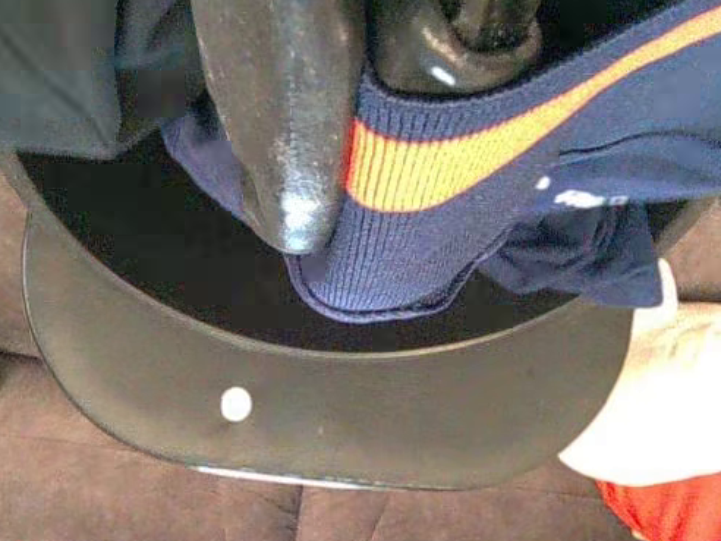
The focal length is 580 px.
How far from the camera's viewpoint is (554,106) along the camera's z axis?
65 mm

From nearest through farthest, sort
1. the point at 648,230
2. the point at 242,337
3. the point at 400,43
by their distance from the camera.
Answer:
the point at 400,43, the point at 648,230, the point at 242,337

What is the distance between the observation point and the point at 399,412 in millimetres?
371

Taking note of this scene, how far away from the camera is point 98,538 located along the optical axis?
0.832 metres

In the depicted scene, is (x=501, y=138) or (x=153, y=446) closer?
(x=501, y=138)

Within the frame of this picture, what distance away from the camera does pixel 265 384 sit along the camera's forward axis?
1.164ft

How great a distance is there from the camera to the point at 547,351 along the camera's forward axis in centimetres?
38.3

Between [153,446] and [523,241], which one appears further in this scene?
[153,446]

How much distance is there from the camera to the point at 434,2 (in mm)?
56

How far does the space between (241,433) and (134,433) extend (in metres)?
0.067

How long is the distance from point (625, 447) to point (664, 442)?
0.132ft

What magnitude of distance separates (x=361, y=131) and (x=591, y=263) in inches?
9.15

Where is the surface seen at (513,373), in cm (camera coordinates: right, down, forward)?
(9.9, 6.7, 38.0)

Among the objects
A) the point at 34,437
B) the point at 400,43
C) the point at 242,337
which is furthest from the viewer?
the point at 34,437

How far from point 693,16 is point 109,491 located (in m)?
0.950

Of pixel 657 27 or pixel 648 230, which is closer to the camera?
pixel 657 27

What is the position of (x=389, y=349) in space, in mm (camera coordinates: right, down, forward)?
(16, 45, 329)

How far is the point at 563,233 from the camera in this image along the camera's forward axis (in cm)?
26.5

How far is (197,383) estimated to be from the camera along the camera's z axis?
34.9cm

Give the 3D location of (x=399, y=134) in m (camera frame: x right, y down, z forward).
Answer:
(0.004, -0.014, 0.061)

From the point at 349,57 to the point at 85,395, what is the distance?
1.126 ft

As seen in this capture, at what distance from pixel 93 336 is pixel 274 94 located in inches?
12.66

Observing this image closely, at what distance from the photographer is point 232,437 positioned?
0.359m
